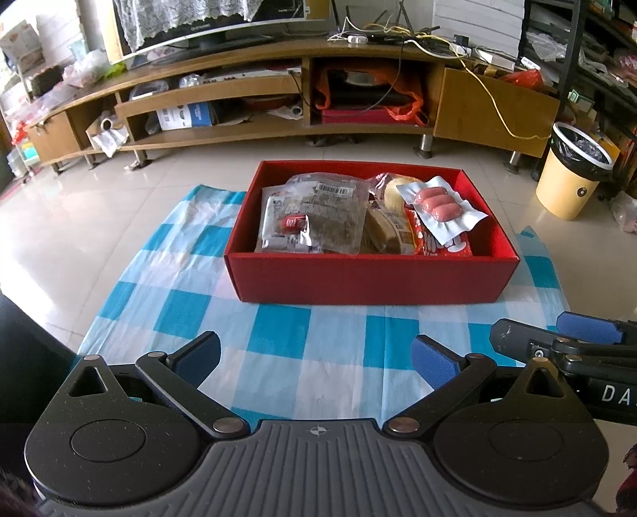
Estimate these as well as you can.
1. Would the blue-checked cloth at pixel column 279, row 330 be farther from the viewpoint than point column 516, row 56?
No
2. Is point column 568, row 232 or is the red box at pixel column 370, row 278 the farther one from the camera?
point column 568, row 232
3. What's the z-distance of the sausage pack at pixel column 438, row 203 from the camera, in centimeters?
29.4
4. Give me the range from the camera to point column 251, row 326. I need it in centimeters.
28.4
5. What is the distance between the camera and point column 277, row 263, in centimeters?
25.4
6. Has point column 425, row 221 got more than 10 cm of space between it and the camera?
Yes
